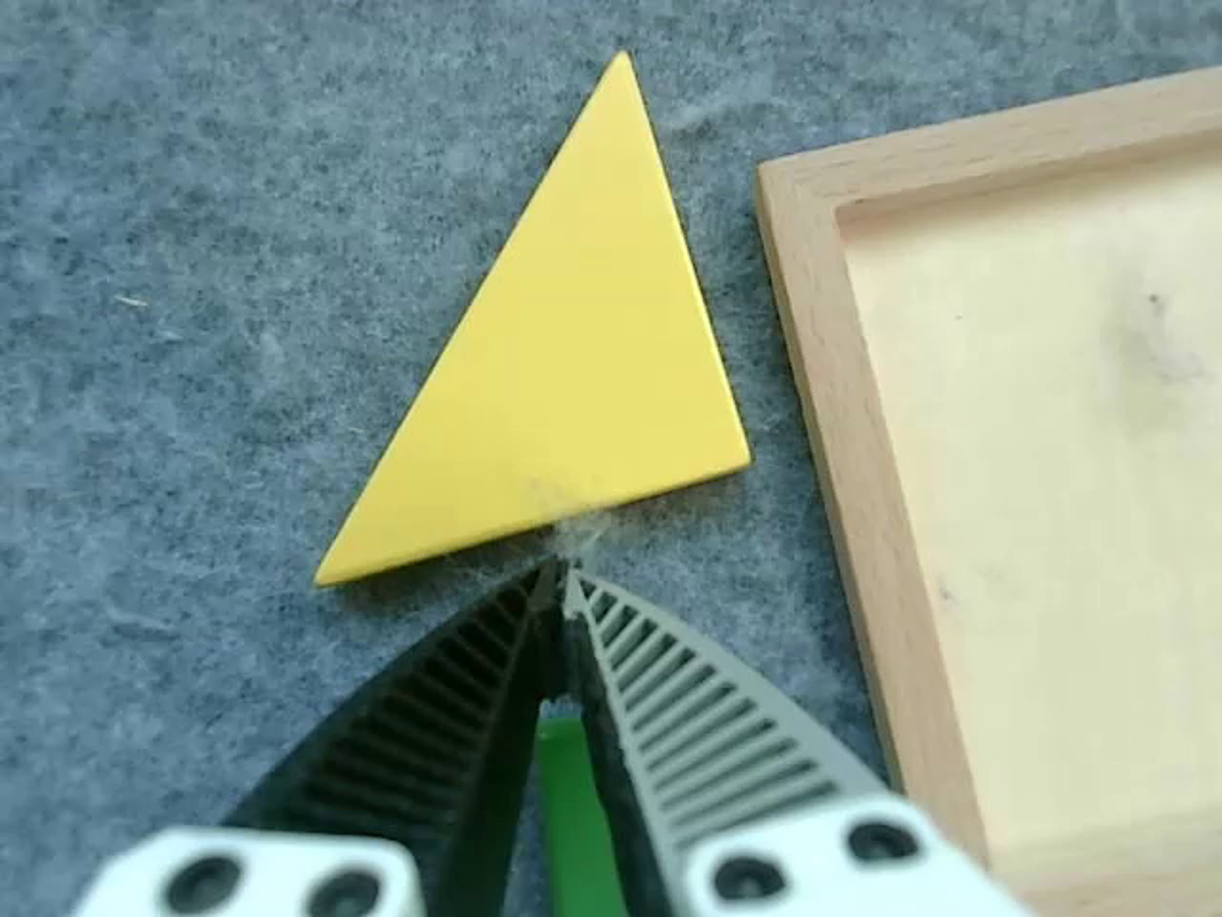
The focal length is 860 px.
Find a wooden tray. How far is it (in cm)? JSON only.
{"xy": [820, 381], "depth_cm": 13.0}
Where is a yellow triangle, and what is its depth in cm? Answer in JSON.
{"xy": [554, 365], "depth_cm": 12.9}
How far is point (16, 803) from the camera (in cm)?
13.5
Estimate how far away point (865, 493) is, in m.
0.13
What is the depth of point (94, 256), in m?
0.14
